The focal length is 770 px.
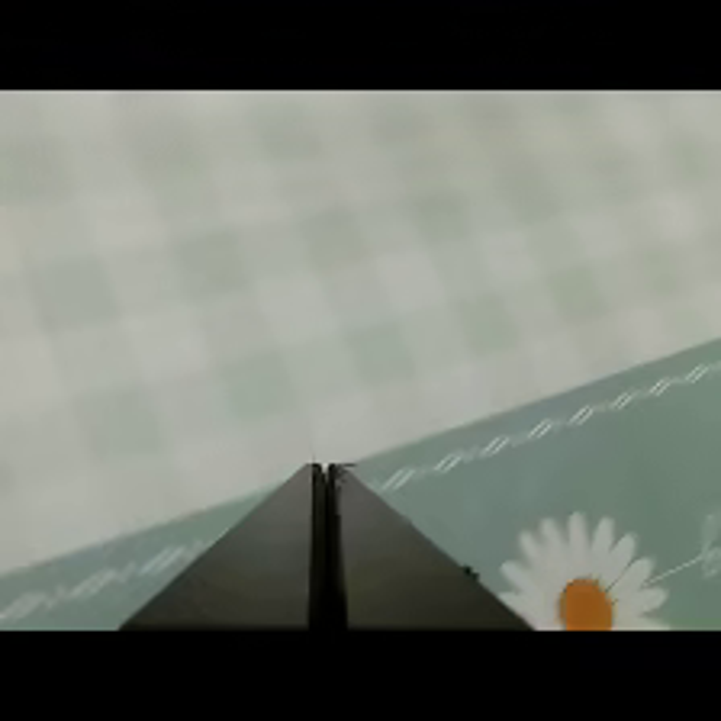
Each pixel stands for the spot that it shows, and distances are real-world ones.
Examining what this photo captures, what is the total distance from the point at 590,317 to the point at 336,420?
19.1 cm

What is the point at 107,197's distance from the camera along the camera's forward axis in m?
0.421

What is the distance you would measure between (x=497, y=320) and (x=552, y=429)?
0.249 feet

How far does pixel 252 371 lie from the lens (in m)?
0.426

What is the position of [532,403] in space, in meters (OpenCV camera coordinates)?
(0.122, 0.019, 0.478)

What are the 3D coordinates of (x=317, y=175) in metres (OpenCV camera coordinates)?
(-0.011, -0.120, 0.468)

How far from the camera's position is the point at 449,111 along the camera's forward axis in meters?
0.510

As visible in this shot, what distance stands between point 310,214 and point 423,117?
0.363ft

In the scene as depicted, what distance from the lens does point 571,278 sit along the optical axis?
507 mm

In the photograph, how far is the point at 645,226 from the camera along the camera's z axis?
54.0 cm

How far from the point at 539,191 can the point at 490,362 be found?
0.130 m

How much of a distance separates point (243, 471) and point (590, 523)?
0.216 meters

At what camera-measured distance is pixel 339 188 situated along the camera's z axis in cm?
47.1

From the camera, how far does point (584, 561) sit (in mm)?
461

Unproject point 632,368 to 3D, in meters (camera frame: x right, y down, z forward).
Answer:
(0.194, -0.003, 0.506)

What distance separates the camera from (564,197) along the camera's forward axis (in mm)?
523

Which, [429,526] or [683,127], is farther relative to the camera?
[683,127]

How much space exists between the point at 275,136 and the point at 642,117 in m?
0.281

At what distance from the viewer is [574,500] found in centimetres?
47.0

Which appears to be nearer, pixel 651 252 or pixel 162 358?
pixel 162 358
